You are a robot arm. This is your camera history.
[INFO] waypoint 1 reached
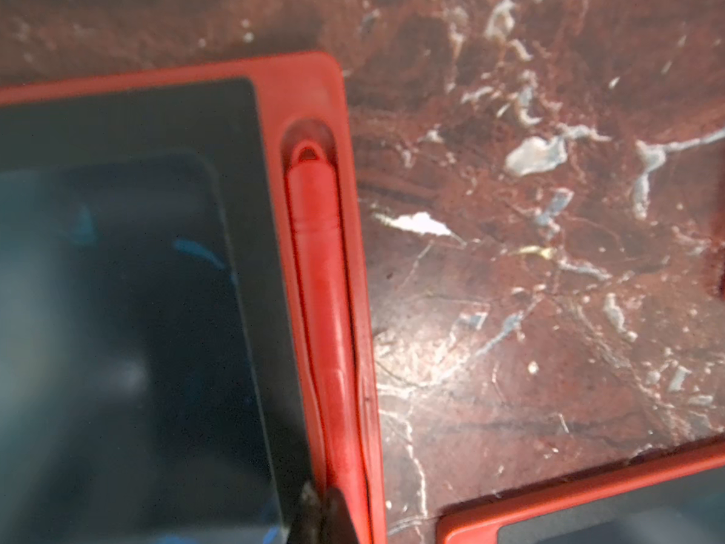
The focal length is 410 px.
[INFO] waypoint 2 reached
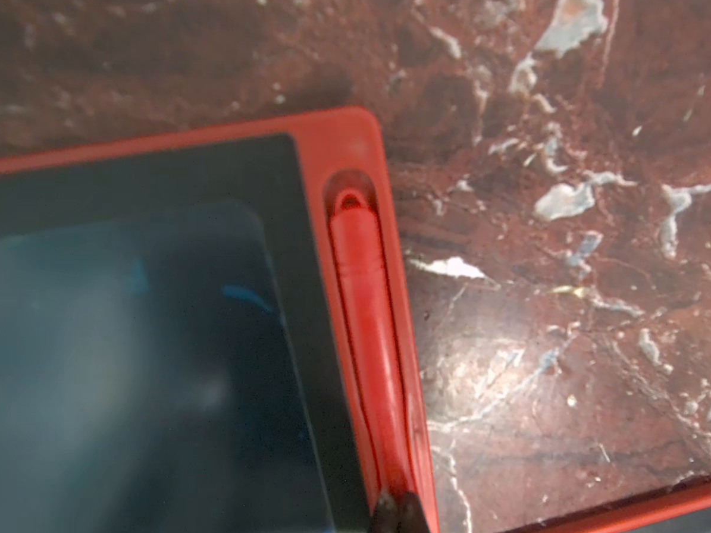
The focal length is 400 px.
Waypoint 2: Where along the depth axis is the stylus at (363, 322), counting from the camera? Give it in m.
0.081
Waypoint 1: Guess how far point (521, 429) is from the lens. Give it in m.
0.110
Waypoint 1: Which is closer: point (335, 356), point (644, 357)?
point (335, 356)
